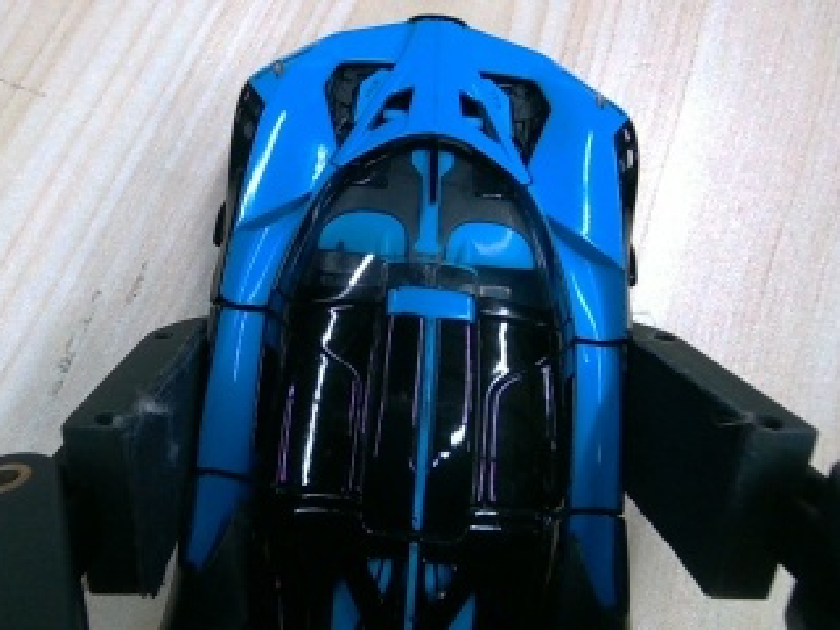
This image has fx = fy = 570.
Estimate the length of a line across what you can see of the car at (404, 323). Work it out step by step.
Real size ≈ 5.8 cm
Endpoints: (210, 318), (625, 329)
Apparent size = √((625 − 210)² + (329 − 318)²) = 415 px
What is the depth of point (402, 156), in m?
0.08
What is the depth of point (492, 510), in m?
0.07
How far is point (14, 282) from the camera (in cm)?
11.4
